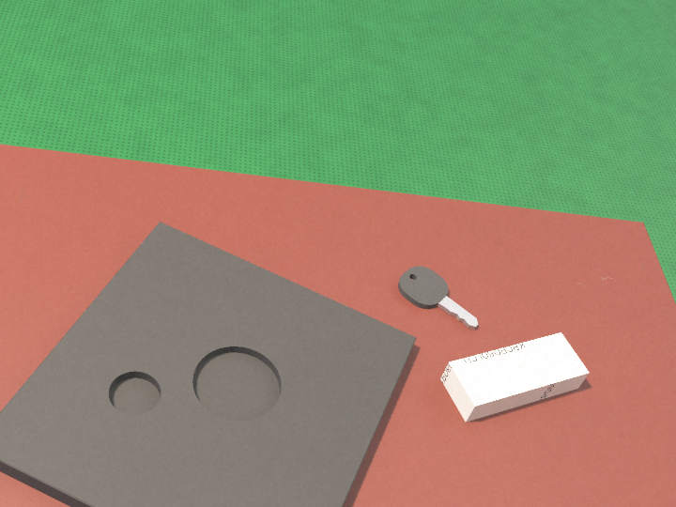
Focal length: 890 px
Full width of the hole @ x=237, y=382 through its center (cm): 4.1cm
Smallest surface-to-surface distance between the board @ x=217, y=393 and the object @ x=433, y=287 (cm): 2.8cm
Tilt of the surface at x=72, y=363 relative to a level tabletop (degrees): 0°
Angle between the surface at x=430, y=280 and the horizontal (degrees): 0°
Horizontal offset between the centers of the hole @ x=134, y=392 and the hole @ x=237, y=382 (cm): 4.6cm
